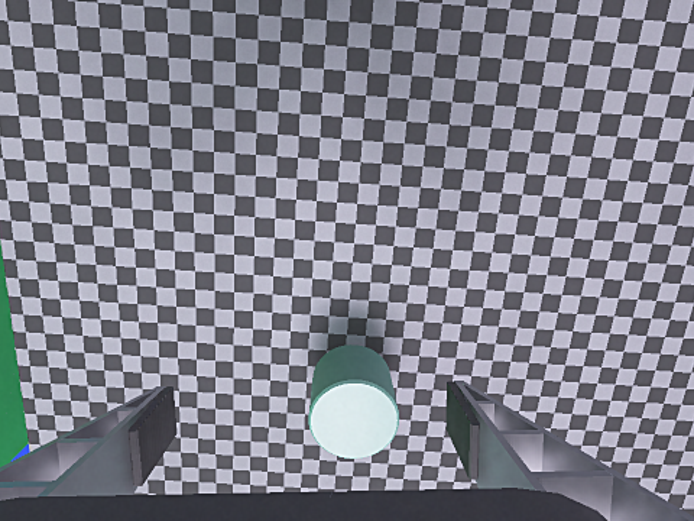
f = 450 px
How far is the cylinder located at (x=353, y=403) from where the picture was taken, in inches?
roughly 7.3 in
Range to the surface at (x=350, y=300), in inches?
roughly 8.3 in
Does the surface at (x=39, y=32) sit beyond the 20 in mark from the camera? Yes or no?
no
How far is the cylinder located at (x=353, y=403) away from the surface at (x=350, y=300), in inches?
roughly 1.9 in
I want to know how far the surface at (x=255, y=391) is from the camera. Use inches.
roughly 8.7 in
please estimate depth for the surface at (x=535, y=196)
Use inches.
roughly 7.8 in
If I'm looking through this camera, how far away is the surface at (x=302, y=343), in inches?
roughly 8.5 in
Nearer to camera: the surface at (x=431, y=460), or the surface at (x=117, y=116)?
the surface at (x=117, y=116)
